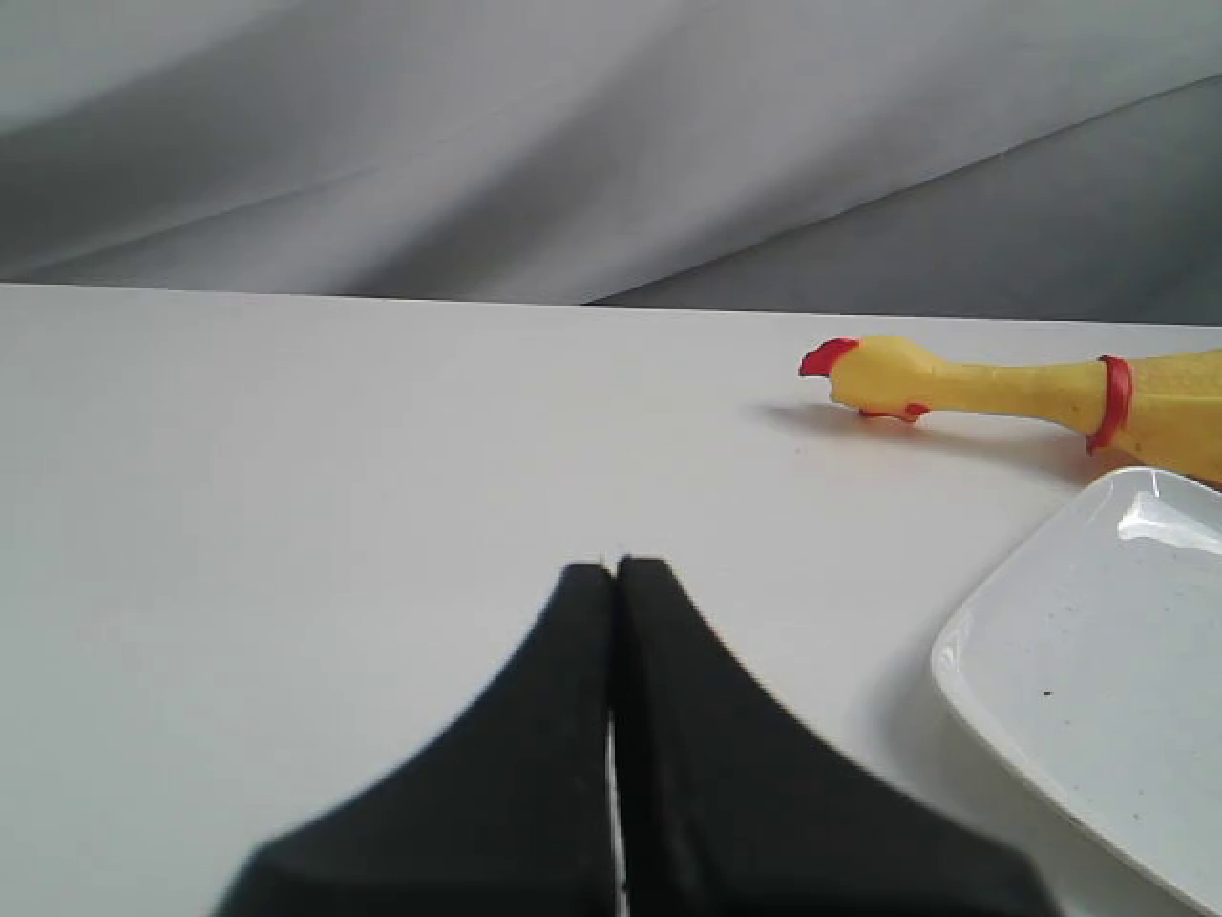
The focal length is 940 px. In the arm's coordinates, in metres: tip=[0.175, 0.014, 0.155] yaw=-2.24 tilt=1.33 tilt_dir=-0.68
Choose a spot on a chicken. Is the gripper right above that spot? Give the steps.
Chicken: at (1152, 409)
Going straight down, the gripper lands: below the image
Error right in the image ≈ 0.279 m
Error up in the image ≈ 0.314 m
Image right, in the arm's axes = (cos(yaw), sin(yaw)) = (cos(-2.24), sin(-2.24)) = (-0.620, -0.784)
Image up, in the arm's axes = (-sin(yaw), cos(yaw)) = (0.784, -0.620)
Move = error right × image right + error up × image up = 0.279 × (-0.620, -0.784) + 0.314 × (0.784, -0.620) = (0.073, -0.413) m
Goal = tip + move = (0.175, 0.014) + (0.073, -0.413) = (0.248, -0.399) m
Distance to move = √(0.073² + (-0.413)²) = 0.419 m
Lined up (within 0.02 m)? 0.419 ≥ 0.02, so no
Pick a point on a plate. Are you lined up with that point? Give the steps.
Plate: at (1079, 660)
Going straight down, the gripper lands: below the image
Error right in the image ≈ 0.197 m
Error up in the image ≈ 0.179 m
Image right, in the arm's axes = (cos(yaw), sin(yaw)) = (cos(-2.24), sin(-2.24)) = (-0.620, -0.784)
Image up, in the arm's axes = (-sin(yaw), cos(yaw)) = (0.784, -0.620)
Move = error right × image right + error up × image up = 0.197 × (-0.620, -0.784) + 0.179 × (0.784, -0.620) = (0.018, -0.265) m
Goal = tip + move = (0.175, 0.014) + (0.018, -0.265) = (0.193, -0.251) m
Distance to move = √(0.018² + (-0.265)²) = 0.266 m
Lined up (within 0.02 m)? 0.266 ≥ 0.02, so no
